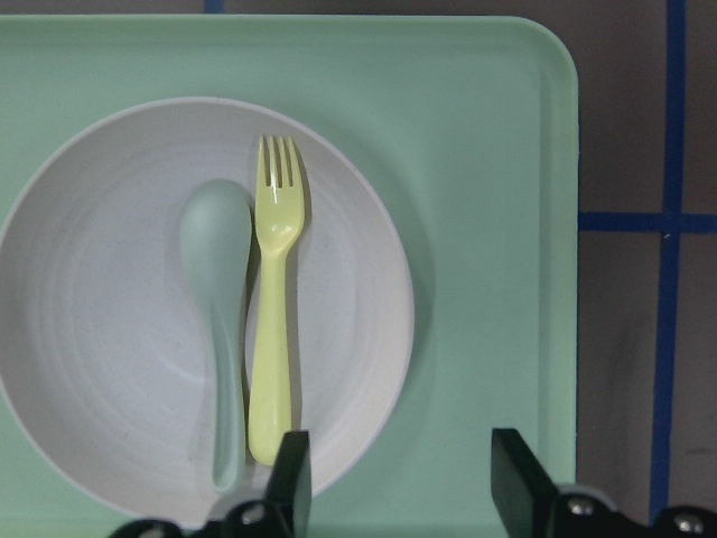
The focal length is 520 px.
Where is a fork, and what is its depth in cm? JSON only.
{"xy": [280, 182], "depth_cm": 25.6}
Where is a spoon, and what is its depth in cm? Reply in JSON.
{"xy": [215, 230], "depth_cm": 24.7}
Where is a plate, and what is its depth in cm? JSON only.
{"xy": [105, 367], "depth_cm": 26.4}
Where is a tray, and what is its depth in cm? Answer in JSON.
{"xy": [452, 111], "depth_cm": 26.7}
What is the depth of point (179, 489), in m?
0.258
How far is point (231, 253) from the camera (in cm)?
25.1
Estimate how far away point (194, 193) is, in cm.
25.7
